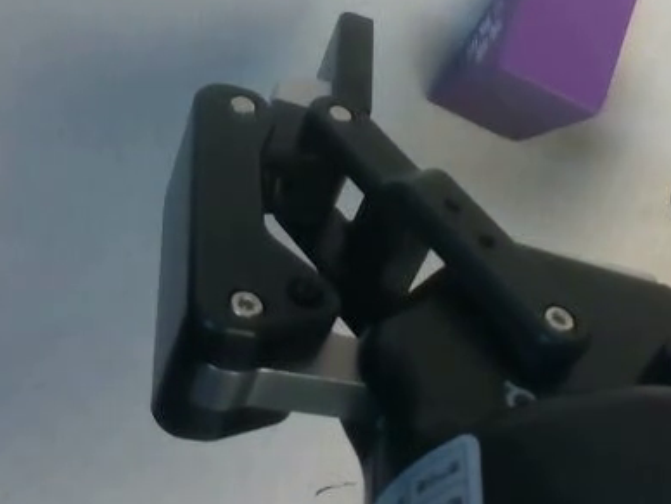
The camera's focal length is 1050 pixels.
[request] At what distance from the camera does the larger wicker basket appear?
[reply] larger wicker basket not found
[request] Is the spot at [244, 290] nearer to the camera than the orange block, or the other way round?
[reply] no orange block in this image
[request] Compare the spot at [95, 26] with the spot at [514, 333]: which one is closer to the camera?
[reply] the spot at [514, 333]
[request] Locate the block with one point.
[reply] [540, 26]
